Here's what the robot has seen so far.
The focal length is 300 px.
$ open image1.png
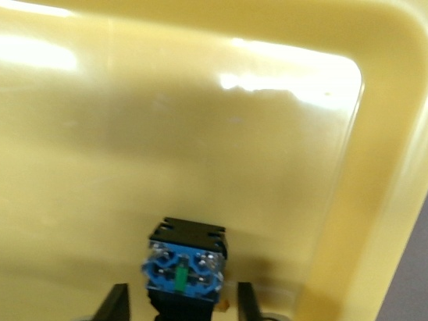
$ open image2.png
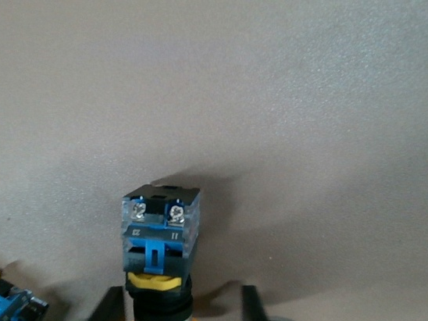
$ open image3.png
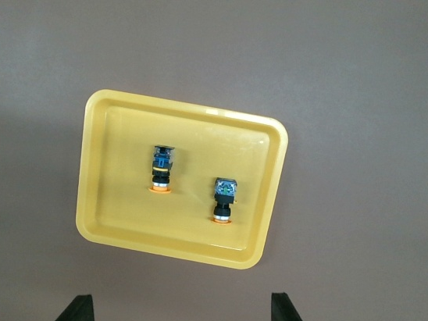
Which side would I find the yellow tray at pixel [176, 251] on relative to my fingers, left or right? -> From what I can see, left.
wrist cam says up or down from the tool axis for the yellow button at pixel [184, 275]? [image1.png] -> Up, as the camera sees it.
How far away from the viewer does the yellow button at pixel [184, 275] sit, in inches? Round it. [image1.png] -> I'd estimate 5 inches.
